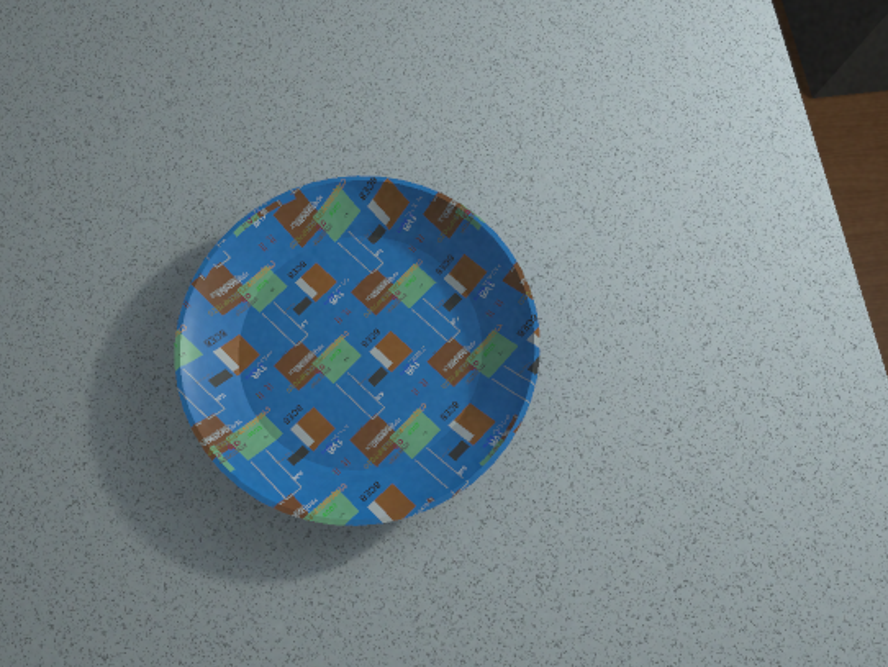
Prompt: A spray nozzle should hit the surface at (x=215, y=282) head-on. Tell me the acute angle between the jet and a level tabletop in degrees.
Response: 54

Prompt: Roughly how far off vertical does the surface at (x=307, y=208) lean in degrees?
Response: 56

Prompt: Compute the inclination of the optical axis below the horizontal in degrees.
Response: 71

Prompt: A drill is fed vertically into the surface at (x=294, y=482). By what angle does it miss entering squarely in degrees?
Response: 32

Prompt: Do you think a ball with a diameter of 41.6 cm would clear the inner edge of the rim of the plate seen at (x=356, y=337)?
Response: No.

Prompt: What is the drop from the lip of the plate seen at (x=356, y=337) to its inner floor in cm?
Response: 1.9

